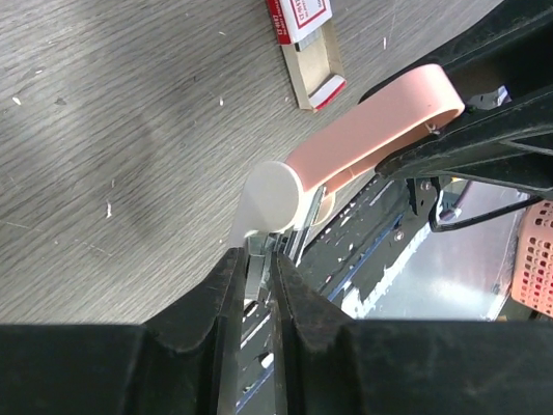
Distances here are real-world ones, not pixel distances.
Going straight from the spot at [491, 325] to the spot at [486, 18] covers 12.4 cm.
Going straight from the spot at [358, 24] to the spot at [517, 94] covers 13.5 cm.
Going straight from the spot at [477, 176] to the spot at [518, 238] covers 74.4 cm.
Of the two, the spot at [491, 325] and the spot at [358, 24], the one nearest the camera is the spot at [491, 325].
The estimated depth of the spot at [237, 61] from the camera is 21.1 cm.
